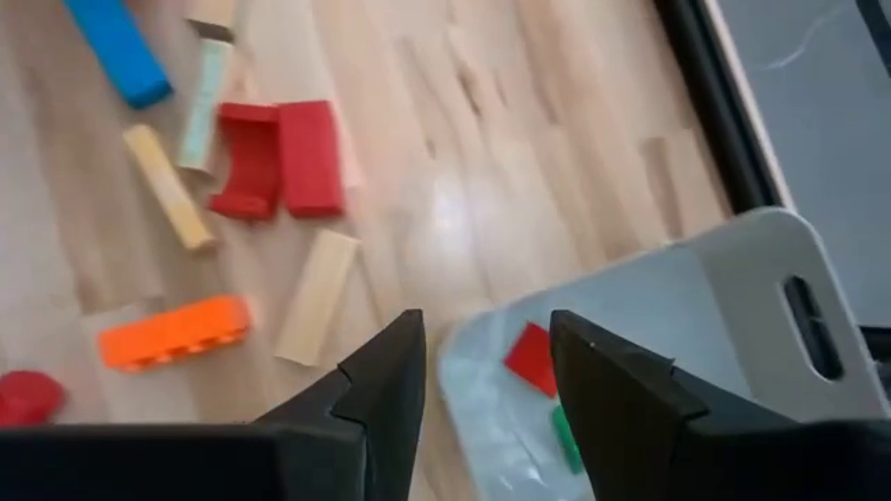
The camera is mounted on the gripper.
**Question:** To centre the blue block at 116,46 in the shot, which way should the camera pan, left or right?
**Answer:** left

**Question:** Relative to the red block at 308,131, is the camera's pointing error a rightward one?
**Answer:** yes

**Question:** If the photo were rotated 90 degrees clockwise, would the blue block at 116,46 appear above or below the red block at 308,131?
**Answer:** above

**Question:** If the photo were read like a map with north at the top, which of the blue block at 116,46 or the red block at 308,131 would be further north?
**Answer:** the blue block

**Question:** If the photo is revealed on screen with an upward wipe, which of the blue block at 116,46 or the red block at 308,131 shows up first?
**Answer:** the red block

